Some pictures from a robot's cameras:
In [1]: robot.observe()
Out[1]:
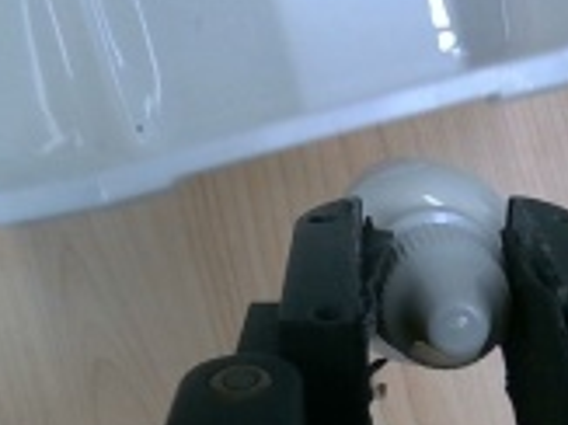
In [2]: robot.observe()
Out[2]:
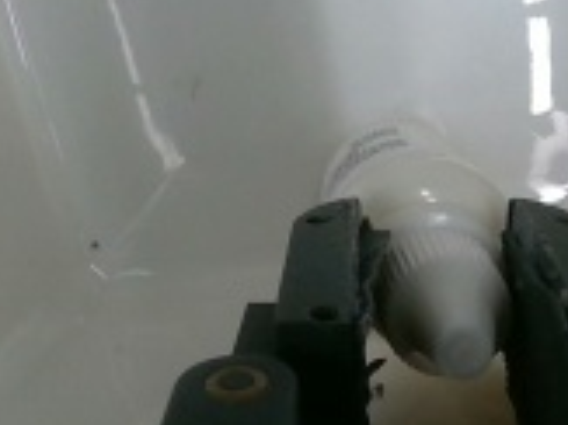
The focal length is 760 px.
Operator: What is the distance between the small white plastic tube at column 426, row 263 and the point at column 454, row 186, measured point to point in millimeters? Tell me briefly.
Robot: It's about 27 mm.
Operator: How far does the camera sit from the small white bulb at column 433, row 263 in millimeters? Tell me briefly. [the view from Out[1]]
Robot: Roughly 94 mm.
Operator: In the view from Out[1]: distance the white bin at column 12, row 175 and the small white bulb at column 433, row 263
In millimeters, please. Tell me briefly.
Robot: Looks like 113 mm.
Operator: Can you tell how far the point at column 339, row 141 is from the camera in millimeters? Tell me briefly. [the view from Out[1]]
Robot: About 283 mm.
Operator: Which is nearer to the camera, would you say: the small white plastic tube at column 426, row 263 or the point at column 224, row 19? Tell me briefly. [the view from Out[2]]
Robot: the small white plastic tube at column 426, row 263
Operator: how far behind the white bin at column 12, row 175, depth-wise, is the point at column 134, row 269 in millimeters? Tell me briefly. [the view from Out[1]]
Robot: About 119 mm further away.
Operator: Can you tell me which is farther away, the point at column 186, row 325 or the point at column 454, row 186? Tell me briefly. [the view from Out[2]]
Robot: The farther one is the point at column 186, row 325.
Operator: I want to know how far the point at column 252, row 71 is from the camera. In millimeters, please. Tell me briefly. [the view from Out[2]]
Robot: About 168 mm.
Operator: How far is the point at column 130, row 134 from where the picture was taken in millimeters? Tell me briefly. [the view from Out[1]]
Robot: Estimated at 289 mm.
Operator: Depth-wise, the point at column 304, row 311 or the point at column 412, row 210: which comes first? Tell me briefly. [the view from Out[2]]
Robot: It's the point at column 304, row 311.
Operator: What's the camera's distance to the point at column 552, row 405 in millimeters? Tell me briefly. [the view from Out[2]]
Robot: The camera is 80 mm from the point at column 552, row 405.
